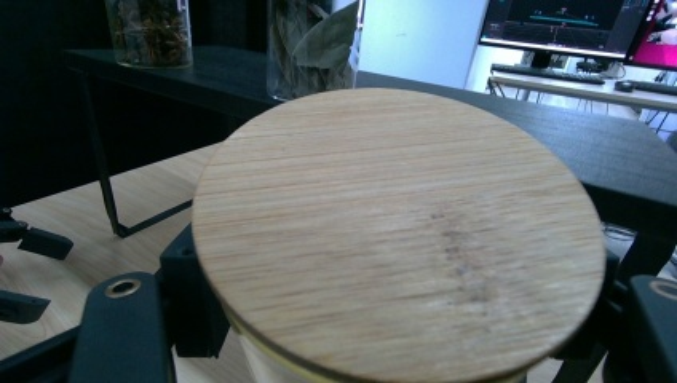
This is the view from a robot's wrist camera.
Measured from the camera, the spot at (609,29) is 147.2 centimetres away.
As far as I can tell, the spot at (396,300) is 4.3 centimetres from the camera.
The distance from the spot at (50,45) to the spot at (609,29) is 207.6 centimetres.
From where the picture was taken, the spot at (558,139) is about 21.3 centimetres away.
The distance from the camera to the spot at (66,240) is 35.6 centimetres.
